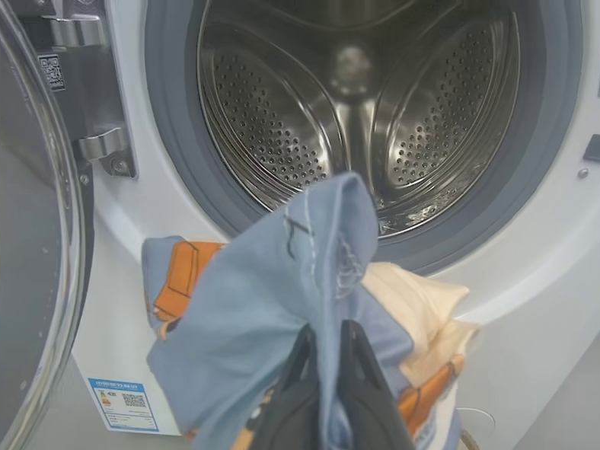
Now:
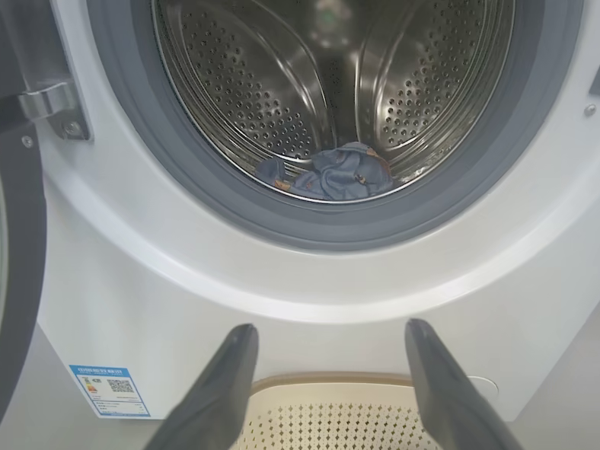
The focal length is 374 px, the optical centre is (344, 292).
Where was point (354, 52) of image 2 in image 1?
[371, 100]
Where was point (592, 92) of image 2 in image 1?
[585, 158]
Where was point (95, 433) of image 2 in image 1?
[103, 445]
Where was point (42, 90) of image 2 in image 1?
[99, 135]
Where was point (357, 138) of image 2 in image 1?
[368, 175]
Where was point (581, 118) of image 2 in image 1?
[575, 179]
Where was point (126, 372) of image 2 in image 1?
[141, 388]
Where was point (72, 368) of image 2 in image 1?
[90, 381]
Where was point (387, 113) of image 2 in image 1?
[398, 155]
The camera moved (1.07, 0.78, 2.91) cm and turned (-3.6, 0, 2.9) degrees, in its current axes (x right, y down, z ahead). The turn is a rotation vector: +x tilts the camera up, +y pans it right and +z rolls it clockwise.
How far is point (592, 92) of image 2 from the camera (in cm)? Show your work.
Same point in image 1: (585, 158)
Lens distortion: too large to triangulate
Estimated depth: about 28.3 cm
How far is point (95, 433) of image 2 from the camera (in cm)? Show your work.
Same point in image 1: (103, 445)
Lens distortion: too large to triangulate
Estimated depth: about 50.7 cm
